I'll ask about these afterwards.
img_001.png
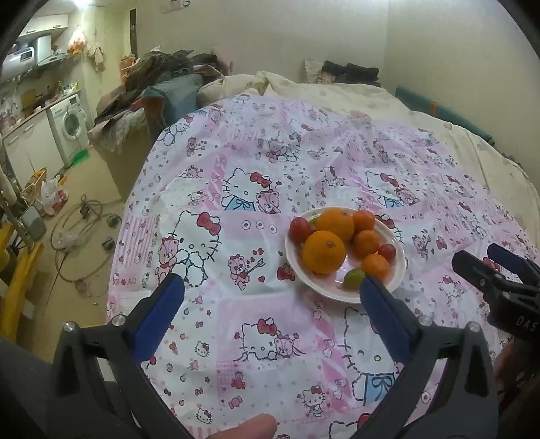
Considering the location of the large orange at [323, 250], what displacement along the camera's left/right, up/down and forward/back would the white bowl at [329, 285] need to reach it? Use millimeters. 13 mm to the left; 52 mm up; 7 mm back
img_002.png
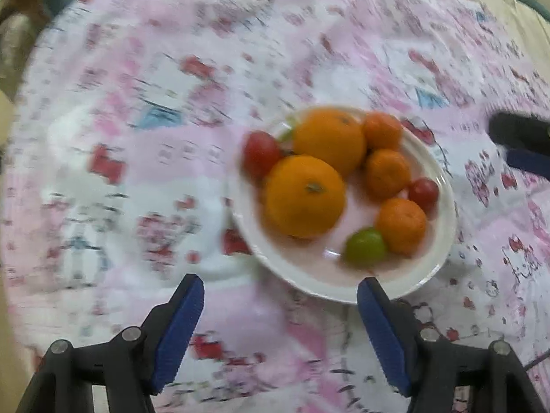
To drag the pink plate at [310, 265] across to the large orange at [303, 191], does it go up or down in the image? up
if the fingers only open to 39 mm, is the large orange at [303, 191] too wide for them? yes
